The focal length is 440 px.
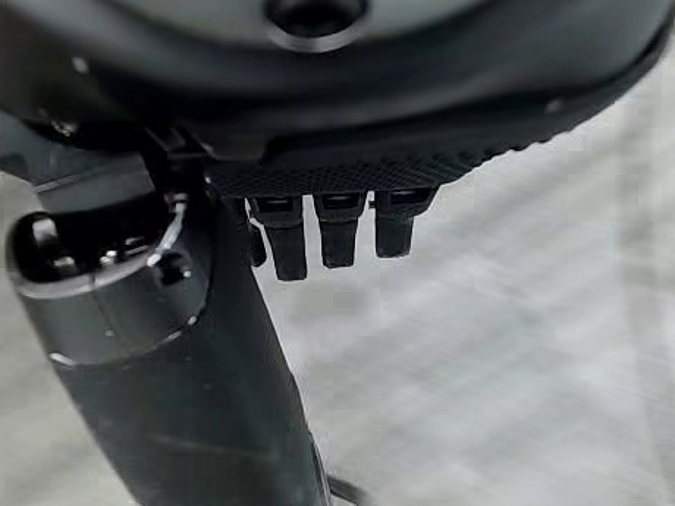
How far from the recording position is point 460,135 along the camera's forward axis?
65mm

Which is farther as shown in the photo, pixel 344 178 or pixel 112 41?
pixel 344 178

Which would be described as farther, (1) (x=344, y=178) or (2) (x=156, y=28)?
(1) (x=344, y=178)

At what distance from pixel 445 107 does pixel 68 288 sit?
58mm

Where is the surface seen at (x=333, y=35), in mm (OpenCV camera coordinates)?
(-1, -22, 50)

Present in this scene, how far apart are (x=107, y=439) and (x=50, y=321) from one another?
0.90 inches

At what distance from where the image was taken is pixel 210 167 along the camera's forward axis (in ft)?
0.220

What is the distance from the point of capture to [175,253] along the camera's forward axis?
68 mm

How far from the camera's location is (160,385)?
0.223 ft

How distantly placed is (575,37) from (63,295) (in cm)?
7.2

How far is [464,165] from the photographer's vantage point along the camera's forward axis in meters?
0.076

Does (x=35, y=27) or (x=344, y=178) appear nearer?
(x=35, y=27)

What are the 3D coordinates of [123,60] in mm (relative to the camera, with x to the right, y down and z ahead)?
(-22, -20, 47)

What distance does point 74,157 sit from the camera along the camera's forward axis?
6.1 centimetres

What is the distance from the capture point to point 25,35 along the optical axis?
0.151 ft

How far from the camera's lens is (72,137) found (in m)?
0.058

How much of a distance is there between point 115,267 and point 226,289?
18 mm

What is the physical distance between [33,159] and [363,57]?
0.045m

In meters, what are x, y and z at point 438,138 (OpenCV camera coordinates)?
(0.013, -0.015, 0.065)

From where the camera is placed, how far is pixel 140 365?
66 millimetres
